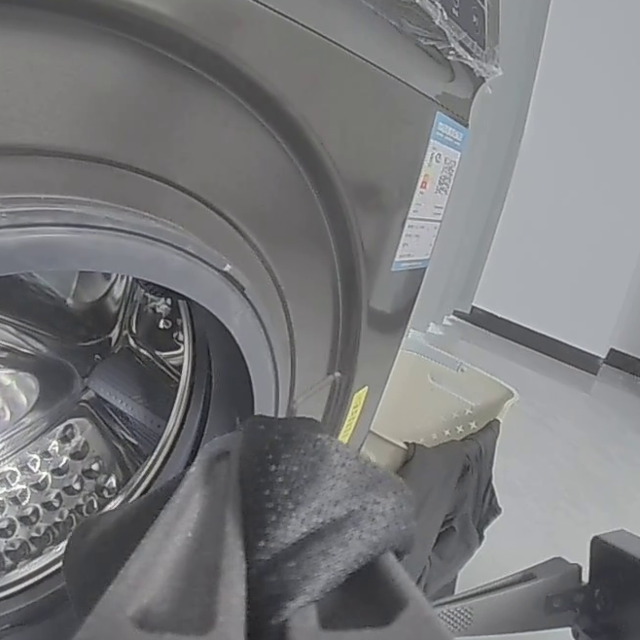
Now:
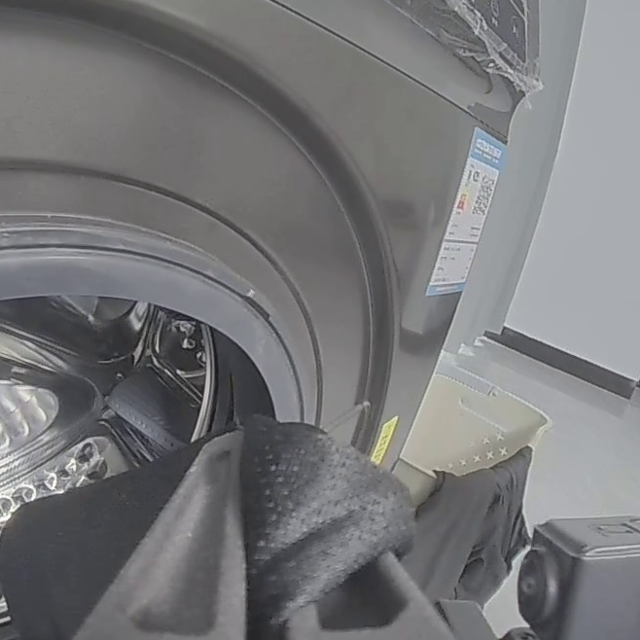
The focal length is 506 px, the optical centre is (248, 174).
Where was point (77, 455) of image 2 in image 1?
[59, 437]
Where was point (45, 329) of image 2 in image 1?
[24, 312]
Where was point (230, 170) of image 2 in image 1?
[206, 154]
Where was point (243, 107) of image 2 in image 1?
[219, 95]
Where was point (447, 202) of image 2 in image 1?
[411, 184]
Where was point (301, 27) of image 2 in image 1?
[272, 21]
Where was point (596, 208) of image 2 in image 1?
[561, 190]
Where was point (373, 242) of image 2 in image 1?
[341, 220]
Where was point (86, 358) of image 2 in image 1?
[65, 340]
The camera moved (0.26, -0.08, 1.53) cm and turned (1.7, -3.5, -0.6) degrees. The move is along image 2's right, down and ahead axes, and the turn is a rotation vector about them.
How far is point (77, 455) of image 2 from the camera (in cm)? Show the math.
In image 1: (59, 437)
Lens distortion: too large to triangulate
Estimated depth ≈ 50.1 cm
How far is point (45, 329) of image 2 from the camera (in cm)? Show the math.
In image 1: (24, 312)
Lens distortion: too large to triangulate
Estimated depth ≈ 47.6 cm
